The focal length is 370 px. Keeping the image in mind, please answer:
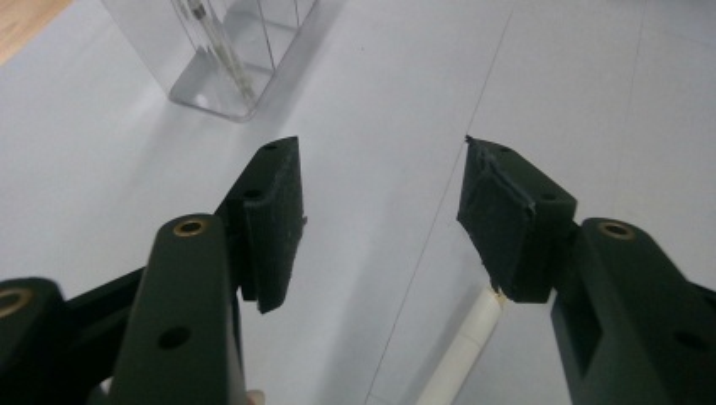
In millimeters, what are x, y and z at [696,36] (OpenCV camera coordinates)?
(247, -121, 266)

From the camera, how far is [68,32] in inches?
10.15

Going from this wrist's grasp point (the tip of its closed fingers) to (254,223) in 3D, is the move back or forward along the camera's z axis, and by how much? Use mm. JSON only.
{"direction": "back", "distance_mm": 26}

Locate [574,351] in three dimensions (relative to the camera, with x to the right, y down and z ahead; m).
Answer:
(0.042, 0.029, 0.071)

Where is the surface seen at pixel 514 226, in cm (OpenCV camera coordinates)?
(3.7, 0.6, 8.6)

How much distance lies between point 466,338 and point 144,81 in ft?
0.82

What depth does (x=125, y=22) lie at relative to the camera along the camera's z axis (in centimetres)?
17.4

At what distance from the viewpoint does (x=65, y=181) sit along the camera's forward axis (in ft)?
0.69

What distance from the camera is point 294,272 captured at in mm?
192

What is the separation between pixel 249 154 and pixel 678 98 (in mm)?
283

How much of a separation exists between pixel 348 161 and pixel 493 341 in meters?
0.12

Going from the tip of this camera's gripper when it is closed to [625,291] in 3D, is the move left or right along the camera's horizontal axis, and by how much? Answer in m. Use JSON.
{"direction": "right", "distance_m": 0.041}

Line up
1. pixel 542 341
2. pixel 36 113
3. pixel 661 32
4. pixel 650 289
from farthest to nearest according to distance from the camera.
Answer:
pixel 661 32, pixel 36 113, pixel 542 341, pixel 650 289

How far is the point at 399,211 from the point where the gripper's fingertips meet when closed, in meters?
0.10

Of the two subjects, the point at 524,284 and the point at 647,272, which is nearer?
the point at 647,272

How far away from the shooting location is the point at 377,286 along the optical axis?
0.19 metres

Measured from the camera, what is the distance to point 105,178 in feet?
0.70

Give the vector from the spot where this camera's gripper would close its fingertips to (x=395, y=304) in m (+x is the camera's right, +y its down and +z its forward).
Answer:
(0.015, 0.056, 0.078)

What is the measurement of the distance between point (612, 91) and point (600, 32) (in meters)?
0.06

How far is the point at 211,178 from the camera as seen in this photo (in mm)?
214

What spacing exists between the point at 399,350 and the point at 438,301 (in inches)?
1.23

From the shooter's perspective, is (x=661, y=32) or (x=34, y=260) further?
(x=661, y=32)

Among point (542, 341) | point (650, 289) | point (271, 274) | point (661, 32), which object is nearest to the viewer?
point (650, 289)

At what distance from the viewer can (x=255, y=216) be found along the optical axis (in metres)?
0.08

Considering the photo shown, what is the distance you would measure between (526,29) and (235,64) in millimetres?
208

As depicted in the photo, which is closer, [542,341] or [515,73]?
[542,341]

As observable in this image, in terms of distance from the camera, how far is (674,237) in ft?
0.67
